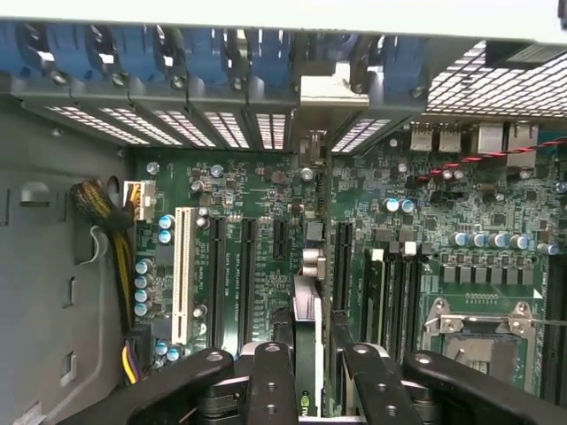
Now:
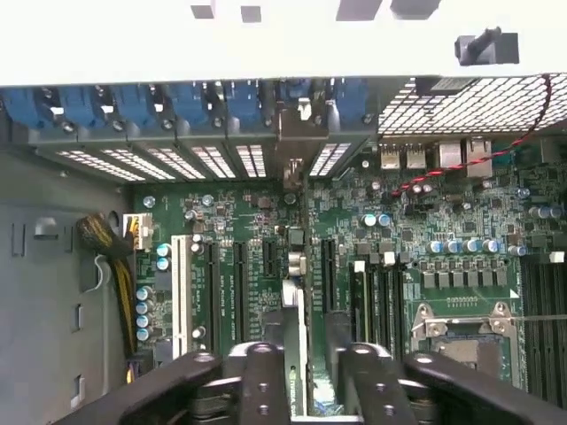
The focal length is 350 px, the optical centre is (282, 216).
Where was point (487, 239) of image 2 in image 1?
[516, 234]
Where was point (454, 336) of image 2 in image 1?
[470, 333]
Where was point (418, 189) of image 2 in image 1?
[449, 174]
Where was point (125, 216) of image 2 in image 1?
[126, 183]
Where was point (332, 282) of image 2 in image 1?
[346, 269]
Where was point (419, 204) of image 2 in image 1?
[447, 192]
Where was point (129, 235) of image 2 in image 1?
[130, 204]
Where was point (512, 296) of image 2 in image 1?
[535, 296]
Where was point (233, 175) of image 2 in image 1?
[247, 145]
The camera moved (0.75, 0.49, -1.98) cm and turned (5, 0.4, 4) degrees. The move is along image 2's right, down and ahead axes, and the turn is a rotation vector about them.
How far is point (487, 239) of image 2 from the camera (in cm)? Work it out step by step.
In image 1: (516, 234)
Lens distortion: small
With the camera's turn undone = (516, 234) rotated by (-5, -0.4, -4) degrees = (516, 248)
Shift in x = 516 - 487 = 29 px
Pixels from centre = 516 - 282 = 234 px
Depth = (focal length × move right - pixels from centre × move ahead) / shift = (350 × 0.75 - 234 × (-1.98)) / 29 = (262.5 - (-463.32)) / 29 = 725.82 / 29 = 25.0 cm
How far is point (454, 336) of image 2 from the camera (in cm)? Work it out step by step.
In image 1: (470, 333)
Lens distortion: small
With the camera's turn undone = (470, 333) rotated by (-5, -0.4, -4) degrees = (482, 354)
Shift in x = 482 - 454 = 28 px
Pixels from centre = 482 - 282 = 200 px
Depth = (focal length × move right - pixels from centre × move ahead) / shift = (350 × 0.75 - 200 × (-1.98)) / 28 = (262.5 - (-396)) / 28 = 658.5 / 28 = 23.5 cm
